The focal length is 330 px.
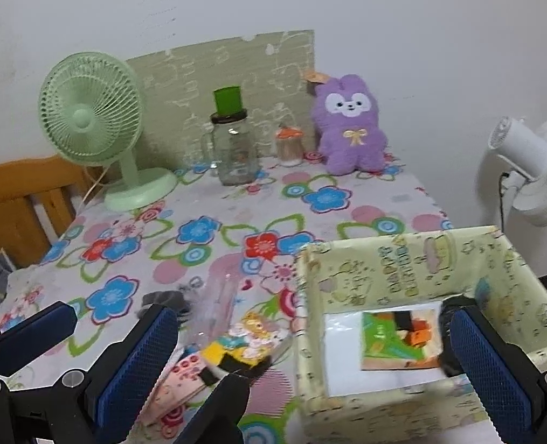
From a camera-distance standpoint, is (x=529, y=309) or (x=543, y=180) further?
(x=543, y=180)

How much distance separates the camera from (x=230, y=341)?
0.298m

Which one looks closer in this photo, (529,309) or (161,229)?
(529,309)

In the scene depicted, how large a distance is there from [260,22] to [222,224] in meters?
0.432

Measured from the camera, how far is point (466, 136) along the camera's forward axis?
72.9 centimetres

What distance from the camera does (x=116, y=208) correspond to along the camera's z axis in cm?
63.4

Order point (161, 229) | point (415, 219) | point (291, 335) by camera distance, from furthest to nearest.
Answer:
point (161, 229), point (415, 219), point (291, 335)

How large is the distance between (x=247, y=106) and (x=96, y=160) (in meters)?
0.347

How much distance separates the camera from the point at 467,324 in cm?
8.8

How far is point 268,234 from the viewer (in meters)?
0.488

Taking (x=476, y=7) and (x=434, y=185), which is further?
(x=434, y=185)

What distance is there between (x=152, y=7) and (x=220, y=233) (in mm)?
521

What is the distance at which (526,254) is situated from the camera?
3.103ft

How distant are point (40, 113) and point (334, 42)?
0.611m

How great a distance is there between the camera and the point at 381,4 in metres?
0.576

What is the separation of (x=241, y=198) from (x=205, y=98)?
10.60 inches

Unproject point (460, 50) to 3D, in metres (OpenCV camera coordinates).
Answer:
(0.430, -0.409, 0.615)

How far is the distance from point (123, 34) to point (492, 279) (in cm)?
80.6

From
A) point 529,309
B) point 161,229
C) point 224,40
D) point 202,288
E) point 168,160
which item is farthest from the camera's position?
point 168,160

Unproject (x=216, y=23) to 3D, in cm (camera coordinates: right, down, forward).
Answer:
(-13.3, -41.7, 60.9)

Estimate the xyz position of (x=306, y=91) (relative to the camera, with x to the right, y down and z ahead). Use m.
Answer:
(0.069, -0.287, 0.690)

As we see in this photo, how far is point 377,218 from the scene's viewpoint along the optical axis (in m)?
0.483

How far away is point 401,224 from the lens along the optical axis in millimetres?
462
